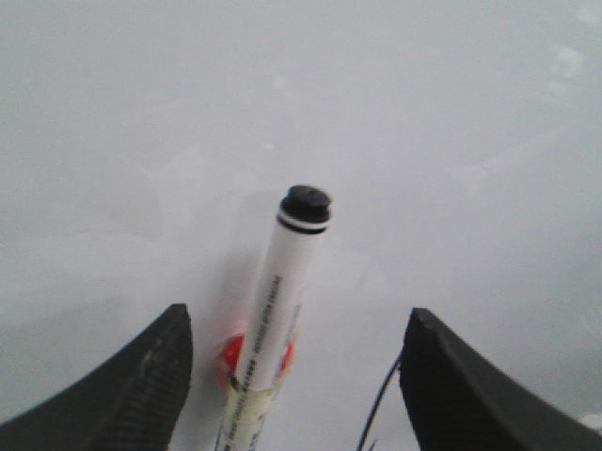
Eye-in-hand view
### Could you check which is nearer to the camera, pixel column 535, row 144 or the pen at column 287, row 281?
pen at column 287, row 281

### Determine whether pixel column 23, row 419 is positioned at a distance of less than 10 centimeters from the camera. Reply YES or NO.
YES

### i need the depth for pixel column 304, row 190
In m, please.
0.126

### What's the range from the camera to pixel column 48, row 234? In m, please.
0.121

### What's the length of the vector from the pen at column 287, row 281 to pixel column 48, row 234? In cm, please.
6.3

